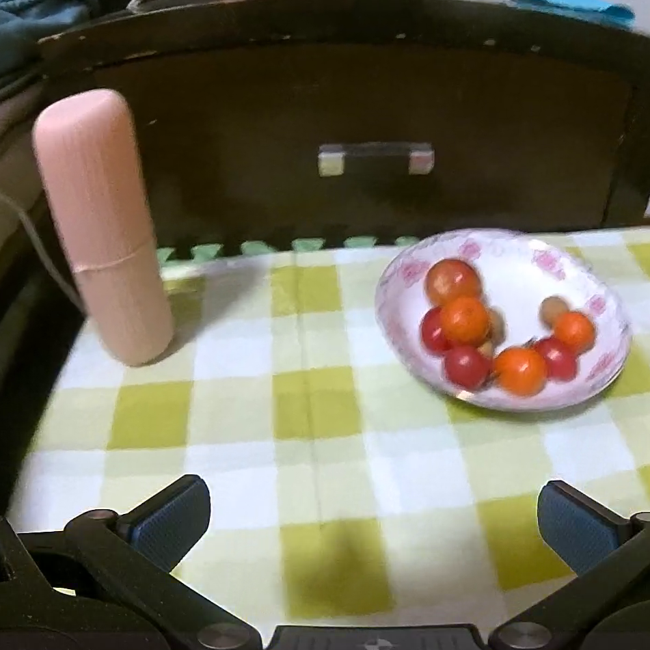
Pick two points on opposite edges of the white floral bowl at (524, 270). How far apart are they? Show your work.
Physical size ≈ 18.1 cm
Edges: (382, 275), (623, 365)
Size in pixels = √((623 − 382)² + (365 − 275)²) = 257 px
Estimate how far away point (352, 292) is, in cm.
40.0
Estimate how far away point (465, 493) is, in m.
0.288
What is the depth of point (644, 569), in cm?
7.3
